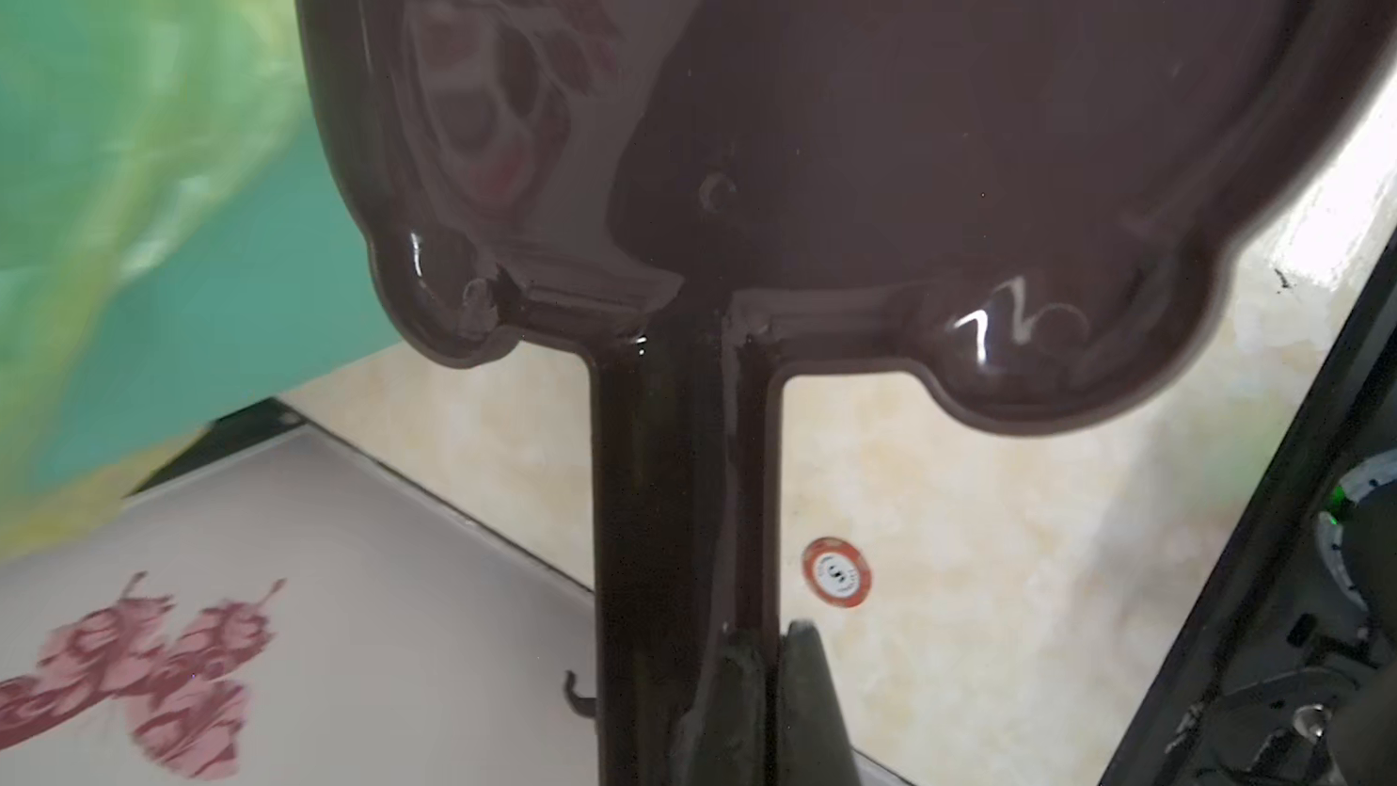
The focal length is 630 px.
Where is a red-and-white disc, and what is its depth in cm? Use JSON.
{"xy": [837, 572], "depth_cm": 35.6}
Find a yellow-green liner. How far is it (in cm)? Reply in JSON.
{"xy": [44, 113], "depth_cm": 13.5}
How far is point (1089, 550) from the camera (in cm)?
29.5
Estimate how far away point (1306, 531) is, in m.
0.26
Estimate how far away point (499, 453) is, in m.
0.46
